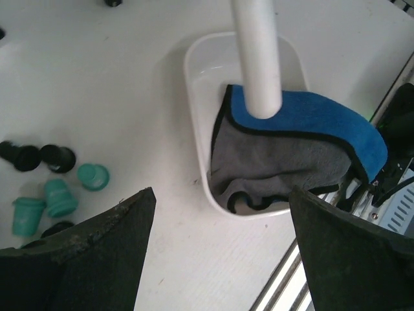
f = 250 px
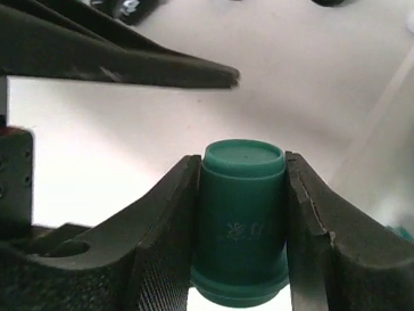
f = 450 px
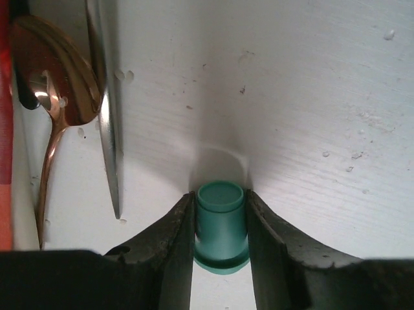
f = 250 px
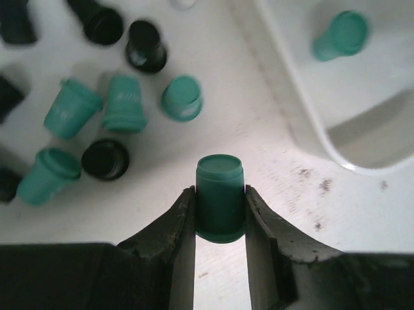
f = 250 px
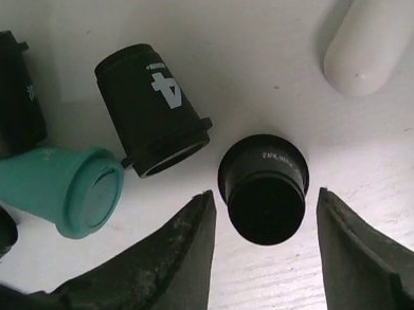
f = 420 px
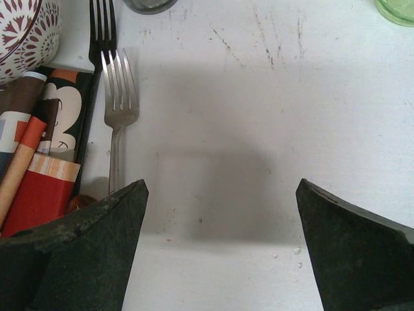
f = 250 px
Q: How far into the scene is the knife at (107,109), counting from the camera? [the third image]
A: 0.116 m.
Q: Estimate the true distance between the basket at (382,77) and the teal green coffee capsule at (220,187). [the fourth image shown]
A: 0.238 m.
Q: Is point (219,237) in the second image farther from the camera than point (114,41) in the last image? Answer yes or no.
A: No.
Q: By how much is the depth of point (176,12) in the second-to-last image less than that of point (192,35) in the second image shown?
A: 0.251 m.
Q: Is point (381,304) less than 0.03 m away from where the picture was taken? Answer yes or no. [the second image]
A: No.
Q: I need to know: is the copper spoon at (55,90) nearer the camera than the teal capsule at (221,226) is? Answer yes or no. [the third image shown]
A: Yes.
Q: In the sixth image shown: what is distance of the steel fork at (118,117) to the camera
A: 0.192 m.
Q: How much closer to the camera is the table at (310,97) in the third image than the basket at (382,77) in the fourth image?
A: 0.149 m.
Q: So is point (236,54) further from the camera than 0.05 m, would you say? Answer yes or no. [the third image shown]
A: Yes.
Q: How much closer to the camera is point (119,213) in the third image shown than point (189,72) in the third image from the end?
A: 0.065 m.
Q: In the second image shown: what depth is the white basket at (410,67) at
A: 0.230 m.
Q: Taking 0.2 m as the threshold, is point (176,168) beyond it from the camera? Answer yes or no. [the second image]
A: No.
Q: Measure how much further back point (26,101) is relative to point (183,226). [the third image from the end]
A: 0.125 m.
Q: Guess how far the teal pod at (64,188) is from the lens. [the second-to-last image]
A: 0.152 m.
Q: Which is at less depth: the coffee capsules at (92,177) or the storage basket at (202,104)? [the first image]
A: The coffee capsules.
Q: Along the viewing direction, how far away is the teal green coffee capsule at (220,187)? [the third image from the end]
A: 0.127 m.
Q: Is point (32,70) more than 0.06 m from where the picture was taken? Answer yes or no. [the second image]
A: Yes.
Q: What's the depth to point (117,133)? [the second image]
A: 0.417 m.
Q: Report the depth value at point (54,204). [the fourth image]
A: 0.220 m.
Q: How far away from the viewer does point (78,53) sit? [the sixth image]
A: 0.207 m.
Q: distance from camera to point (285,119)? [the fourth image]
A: 0.245 m.
